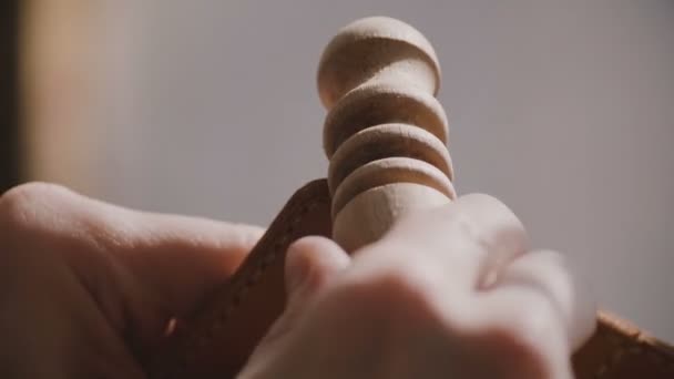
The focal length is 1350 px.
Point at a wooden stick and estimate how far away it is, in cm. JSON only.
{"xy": [383, 127], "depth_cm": 27.3}
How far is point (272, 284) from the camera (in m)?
0.305
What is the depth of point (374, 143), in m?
0.272
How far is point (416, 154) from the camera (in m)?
0.276
